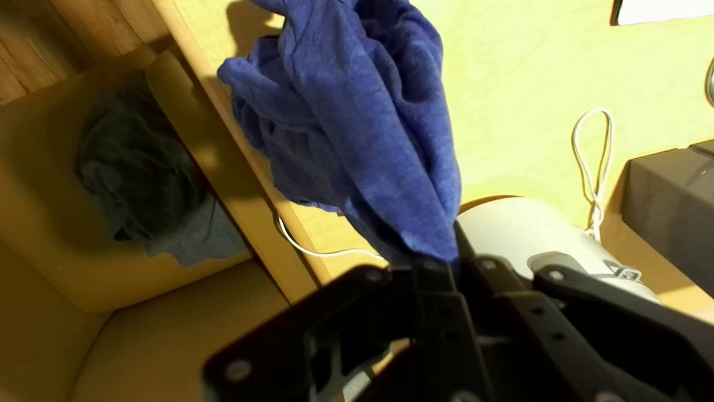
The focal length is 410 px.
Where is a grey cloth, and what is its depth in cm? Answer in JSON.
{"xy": [137, 172], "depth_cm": 74.4}
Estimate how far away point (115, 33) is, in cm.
112.6
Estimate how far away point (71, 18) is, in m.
1.094
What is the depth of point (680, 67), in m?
0.579
